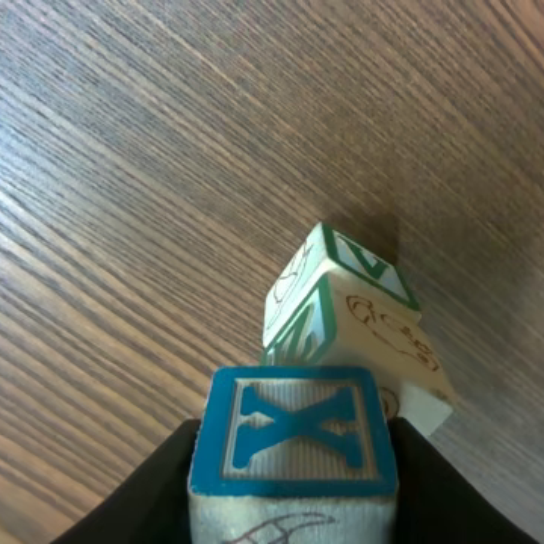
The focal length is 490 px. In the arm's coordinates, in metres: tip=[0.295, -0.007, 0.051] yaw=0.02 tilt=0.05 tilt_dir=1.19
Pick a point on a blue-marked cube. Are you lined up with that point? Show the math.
Blue-marked cube: at (292, 467)
Spot straight below the gripper: (292, 296)
Error right in the picture ≈ -0.001 m
Error up in the picture ≈ 0.013 m, ignoring height (the point only appears below the landing spot because of the viewpoint)
Picture right, in the arm's axes = (cos(yaw), sin(yaw)) = (cos(0.02), sin(0.02)) = (1.000, 0.020)
Picture up, in the arm's axes = (-sin(yaw), cos(yaw)) = (-0.020, 1.000)
Move = error right × picture right + error up × picture up = -0.001 × (1.000, 0.020) + 0.013 × (-0.020, 1.000) = (-0.001, 0.013) m
New position = tip + move = (0.295, -0.007) + (-0.001, 0.013) = (0.294, 0.006) m
Distance to move = √((-0.001)² + 0.013²) = 0.013 m
Lined up (within 0.02 m)? 0.013 < 0.02, so yes
